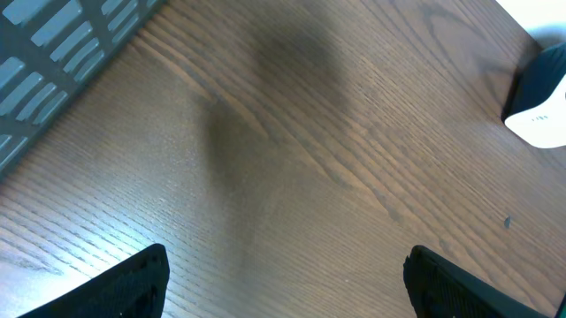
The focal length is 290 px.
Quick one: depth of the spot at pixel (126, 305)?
0.073m.
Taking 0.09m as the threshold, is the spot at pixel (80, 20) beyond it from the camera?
Yes.
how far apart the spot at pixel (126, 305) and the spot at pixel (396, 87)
0.341m.
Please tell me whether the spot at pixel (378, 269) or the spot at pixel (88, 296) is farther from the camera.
The spot at pixel (378, 269).
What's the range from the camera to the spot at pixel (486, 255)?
0.369m.
